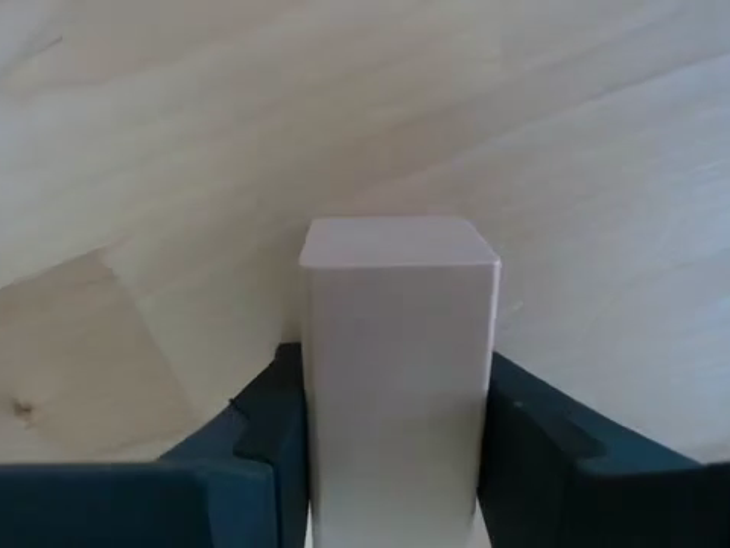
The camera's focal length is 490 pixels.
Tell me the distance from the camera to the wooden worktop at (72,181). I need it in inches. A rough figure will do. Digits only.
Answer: 4
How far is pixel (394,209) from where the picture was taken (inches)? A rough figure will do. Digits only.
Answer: 4
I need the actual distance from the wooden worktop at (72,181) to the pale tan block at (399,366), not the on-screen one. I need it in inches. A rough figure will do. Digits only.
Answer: 3
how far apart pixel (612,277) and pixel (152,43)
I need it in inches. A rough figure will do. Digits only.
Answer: 4
